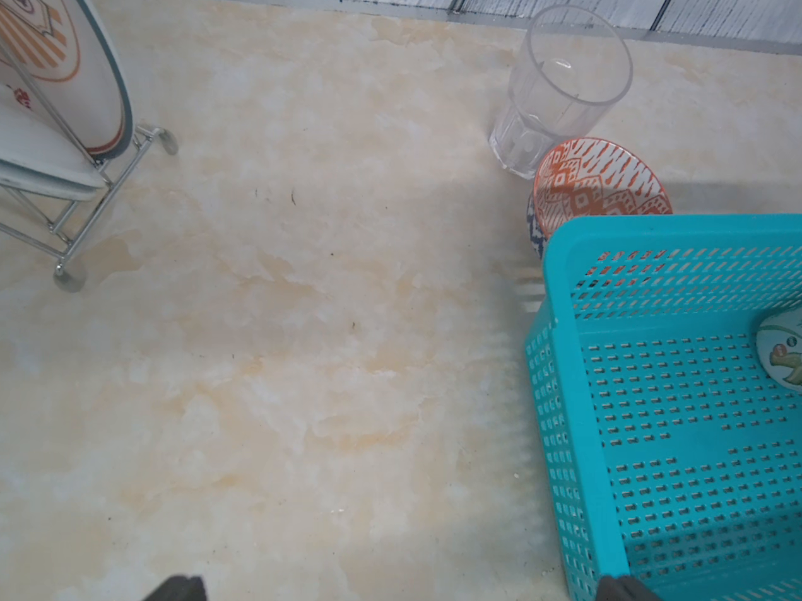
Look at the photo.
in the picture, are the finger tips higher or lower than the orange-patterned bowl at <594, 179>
In the picture, the finger tips appear lower than the orange-patterned bowl at <594, 179>.
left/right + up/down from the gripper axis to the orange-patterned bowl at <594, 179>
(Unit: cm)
Move the gripper 16.6 centimeters to the right and 4.4 centimeters up.
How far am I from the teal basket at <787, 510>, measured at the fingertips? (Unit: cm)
41.1 centimeters in a straight line.
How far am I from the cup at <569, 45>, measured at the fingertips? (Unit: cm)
37.6 centimeters in a straight line.
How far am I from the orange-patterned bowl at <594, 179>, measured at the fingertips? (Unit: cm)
34.0 centimeters in a straight line.
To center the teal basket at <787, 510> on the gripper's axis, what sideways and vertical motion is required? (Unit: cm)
To line the gripper up with the teal basket at <787, 510> in its own frame, it should move 32.2 centimeters to the right and 17.7 centimeters down.
